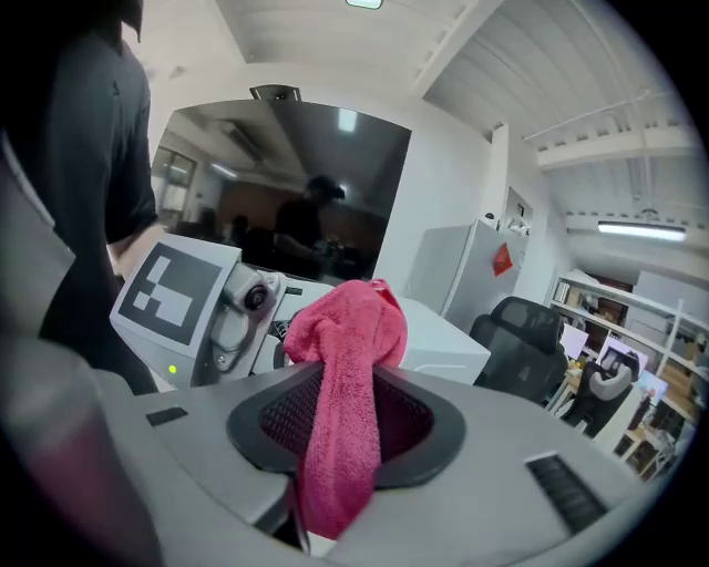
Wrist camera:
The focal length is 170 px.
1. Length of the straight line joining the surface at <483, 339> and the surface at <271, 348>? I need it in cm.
98.4
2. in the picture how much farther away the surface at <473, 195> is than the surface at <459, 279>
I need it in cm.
43.4
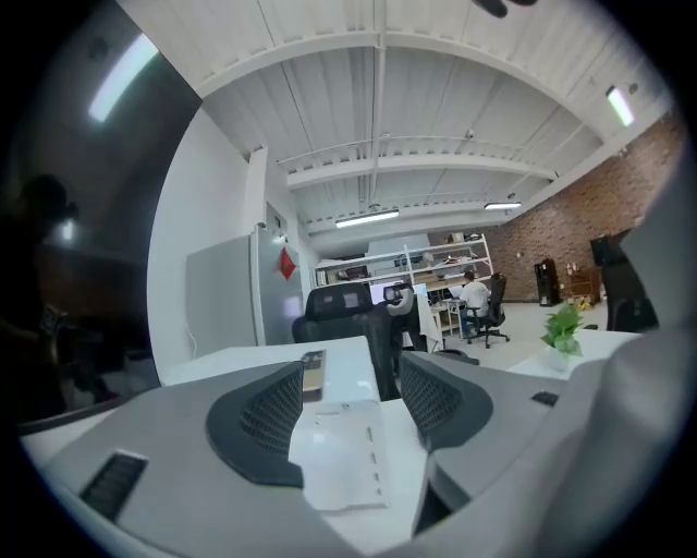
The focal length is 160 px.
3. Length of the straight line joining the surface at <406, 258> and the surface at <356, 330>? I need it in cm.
268.9
